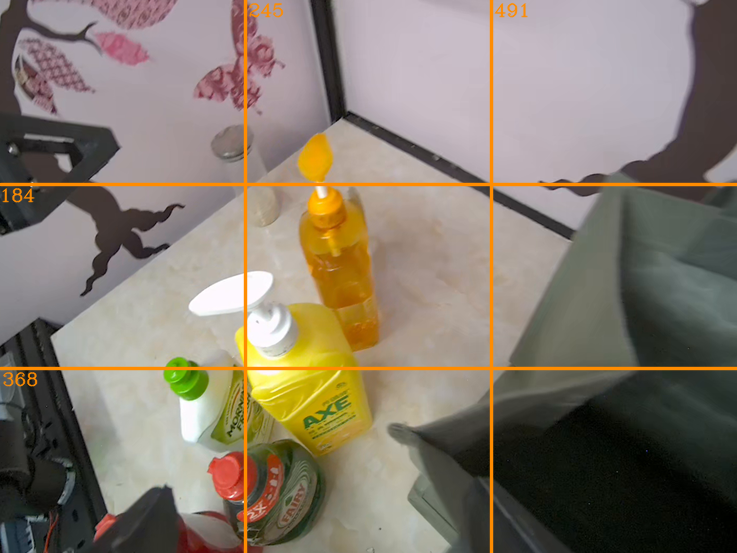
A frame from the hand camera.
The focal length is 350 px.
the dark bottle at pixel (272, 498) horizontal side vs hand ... left
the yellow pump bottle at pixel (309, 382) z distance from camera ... 0.271 meters
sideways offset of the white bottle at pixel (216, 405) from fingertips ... left 0.102 meters
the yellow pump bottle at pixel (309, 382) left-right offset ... left 0.011 meters
